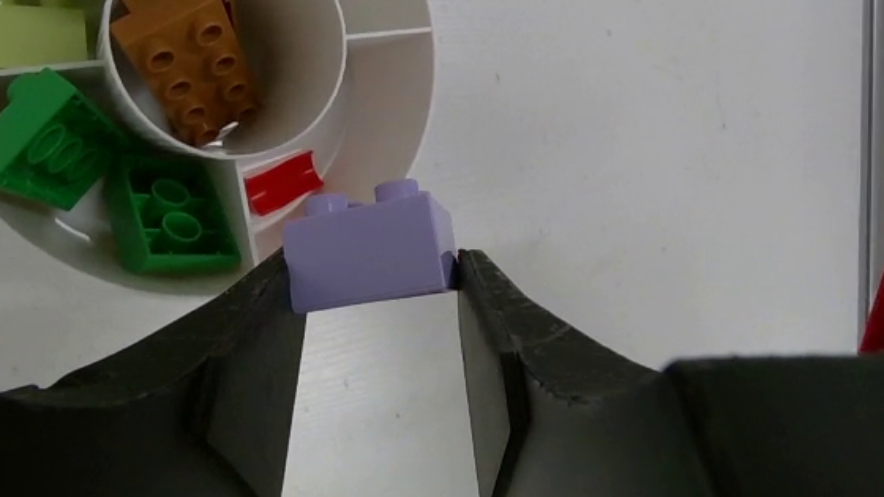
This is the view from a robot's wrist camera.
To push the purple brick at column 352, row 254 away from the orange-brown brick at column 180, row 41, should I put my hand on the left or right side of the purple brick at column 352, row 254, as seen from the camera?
left
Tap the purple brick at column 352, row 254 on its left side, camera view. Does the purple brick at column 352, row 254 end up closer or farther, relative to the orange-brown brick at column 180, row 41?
farther
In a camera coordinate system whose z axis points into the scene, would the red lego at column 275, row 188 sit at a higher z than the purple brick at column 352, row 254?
yes
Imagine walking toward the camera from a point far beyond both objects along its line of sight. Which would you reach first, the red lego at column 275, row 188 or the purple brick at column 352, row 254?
the red lego
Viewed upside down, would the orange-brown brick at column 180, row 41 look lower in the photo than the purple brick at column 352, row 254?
yes
